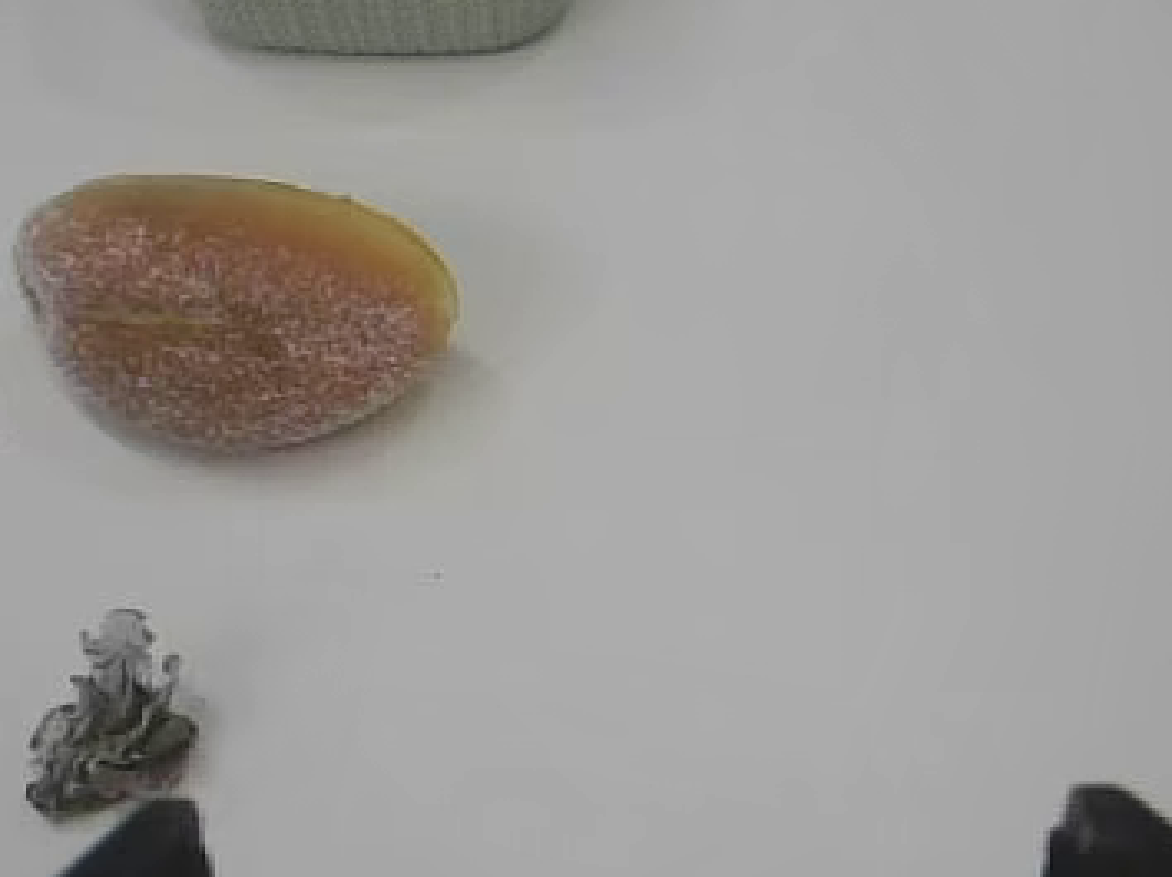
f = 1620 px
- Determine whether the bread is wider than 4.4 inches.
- no
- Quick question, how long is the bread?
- 4.1 inches
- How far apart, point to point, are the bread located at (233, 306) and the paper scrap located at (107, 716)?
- 4.0 inches
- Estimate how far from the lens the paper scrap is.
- 14.1 inches
